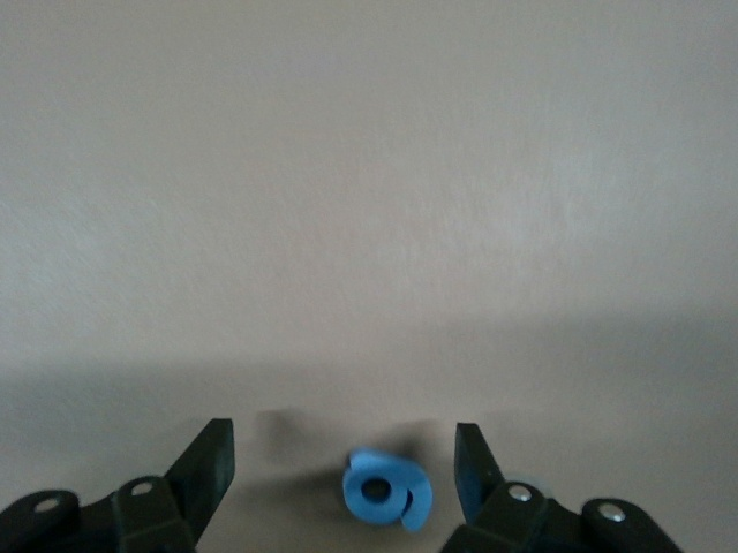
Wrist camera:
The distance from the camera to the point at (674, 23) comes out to 18.6 centimeters.
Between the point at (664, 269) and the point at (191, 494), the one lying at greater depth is the point at (664, 269).
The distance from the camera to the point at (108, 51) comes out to 16.9 centimeters.
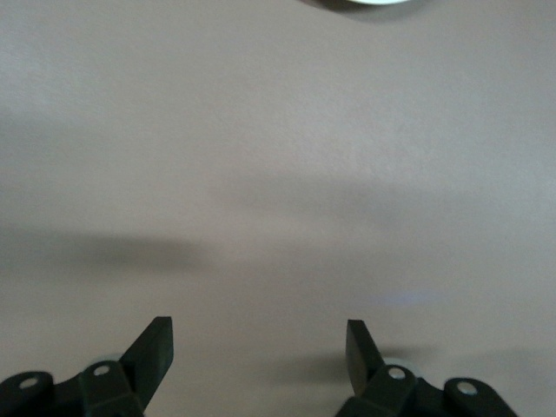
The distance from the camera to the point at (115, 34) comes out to 23.0 centimeters.
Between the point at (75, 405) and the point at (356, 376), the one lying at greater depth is the point at (356, 376).
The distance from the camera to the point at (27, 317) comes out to 25.4 centimeters.
